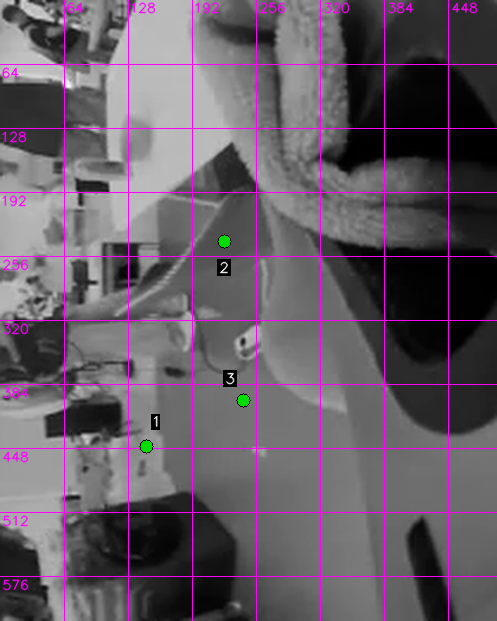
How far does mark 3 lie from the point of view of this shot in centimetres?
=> 187cm
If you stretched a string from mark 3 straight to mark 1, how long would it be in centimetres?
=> 138cm
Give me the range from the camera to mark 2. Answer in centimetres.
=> 59cm
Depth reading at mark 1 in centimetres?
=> 284cm
